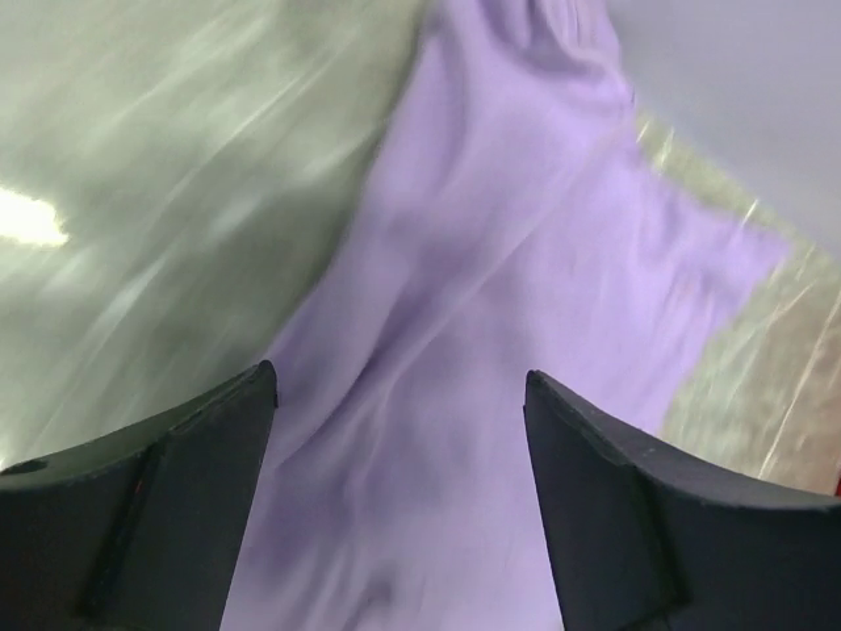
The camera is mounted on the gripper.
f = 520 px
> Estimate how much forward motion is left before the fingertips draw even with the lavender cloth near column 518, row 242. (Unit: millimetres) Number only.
90
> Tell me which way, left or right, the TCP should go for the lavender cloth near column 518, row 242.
right
